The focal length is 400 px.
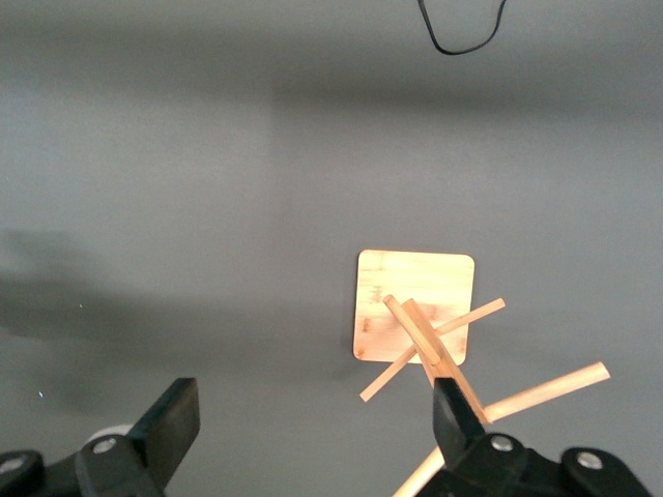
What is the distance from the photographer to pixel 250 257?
0.58 metres

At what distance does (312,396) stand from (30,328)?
0.44 meters

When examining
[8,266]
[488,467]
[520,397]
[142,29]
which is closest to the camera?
[488,467]

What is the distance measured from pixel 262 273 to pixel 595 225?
47.9 centimetres

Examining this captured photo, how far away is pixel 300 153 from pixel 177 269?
0.810 ft

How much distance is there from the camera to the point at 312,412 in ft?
1.99

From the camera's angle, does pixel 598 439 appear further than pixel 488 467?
Yes

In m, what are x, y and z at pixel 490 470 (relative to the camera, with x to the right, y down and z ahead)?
(0.037, 0.053, 0.094)

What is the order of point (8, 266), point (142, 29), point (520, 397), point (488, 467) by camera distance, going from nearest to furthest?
point (488, 467) < point (520, 397) < point (142, 29) < point (8, 266)

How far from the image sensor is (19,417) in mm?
619

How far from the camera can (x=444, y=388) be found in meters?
0.14

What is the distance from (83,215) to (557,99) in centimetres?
69.3

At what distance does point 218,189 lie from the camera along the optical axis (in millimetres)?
572

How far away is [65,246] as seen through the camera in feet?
1.93

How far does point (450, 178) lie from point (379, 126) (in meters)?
0.12

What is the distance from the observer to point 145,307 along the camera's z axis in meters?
0.59

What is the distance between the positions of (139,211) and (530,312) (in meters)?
0.59

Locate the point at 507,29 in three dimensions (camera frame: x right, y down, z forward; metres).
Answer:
(0.234, -0.299, 0.538)

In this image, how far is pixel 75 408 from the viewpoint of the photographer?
61.5cm

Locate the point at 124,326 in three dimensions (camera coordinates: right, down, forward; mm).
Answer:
(-315, 115, 599)

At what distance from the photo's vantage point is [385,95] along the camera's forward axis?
55.2 centimetres

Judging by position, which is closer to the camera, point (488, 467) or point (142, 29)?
point (488, 467)

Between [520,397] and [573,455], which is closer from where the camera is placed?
[573,455]
